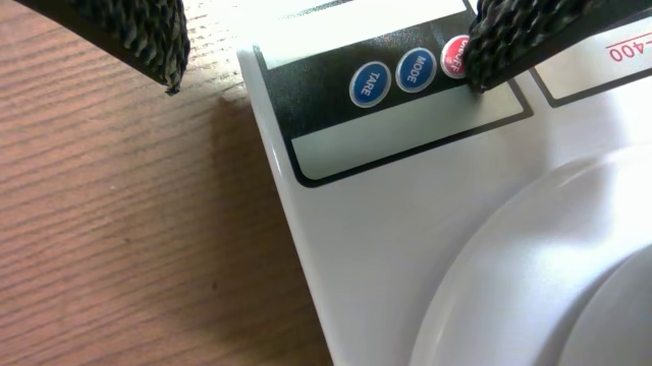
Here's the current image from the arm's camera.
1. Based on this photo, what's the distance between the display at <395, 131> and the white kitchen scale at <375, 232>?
Approximately 0.028 m.
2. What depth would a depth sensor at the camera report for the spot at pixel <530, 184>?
Approximately 0.085 m.
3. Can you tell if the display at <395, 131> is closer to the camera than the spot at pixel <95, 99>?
Yep.
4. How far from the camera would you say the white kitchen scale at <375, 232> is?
Approximately 0.086 m.
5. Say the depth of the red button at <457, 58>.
Approximately 0.097 m.
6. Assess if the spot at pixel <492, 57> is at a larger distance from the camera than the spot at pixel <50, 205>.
Nope.
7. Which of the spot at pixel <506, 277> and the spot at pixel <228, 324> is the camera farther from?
The spot at pixel <228, 324>.
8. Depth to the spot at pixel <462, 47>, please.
Approximately 0.098 m.
